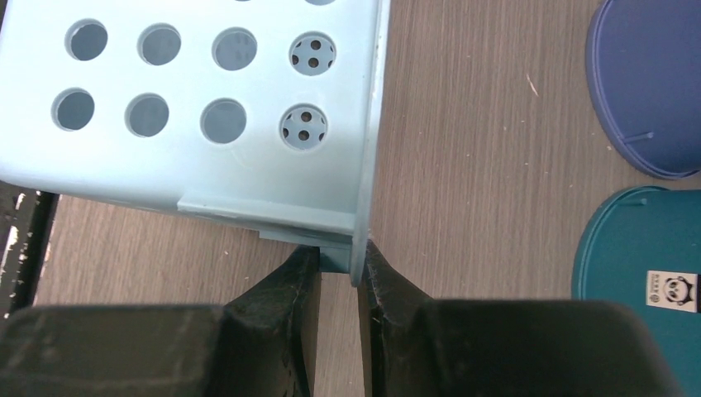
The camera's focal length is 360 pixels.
Input: Please determine how far apart the spot at pixel <253, 241> and the spot at pixel <91, 299> are. In cm, please.
Output: 10.8 centimetres.
Input: So how far away from us is the spot at pixel <253, 241> in this picture? In cm, please.
Output: 26.4 centimetres.
Input: What is the depth value of the spot at pixel <646, 303>? In cm, please.
Output: 30.5 centimetres.
Input: I'd like the distance from the camera to the spot at pixel <91, 299>. In cm, please.
Output: 22.8 centimetres.
Input: Is the spot at pixel <667, 154> farther from the camera than the spot at pixel <681, 74>, or is it the other way around?
Output: The spot at pixel <667, 154>.
Input: How far does the spot at pixel <498, 126> lie from the point of view of this shot? In cm, please.
Output: 34.7 centimetres.
Input: Need depth of the spot at pixel <393, 224> from the camera. In cm, please.
Output: 30.2 centimetres.
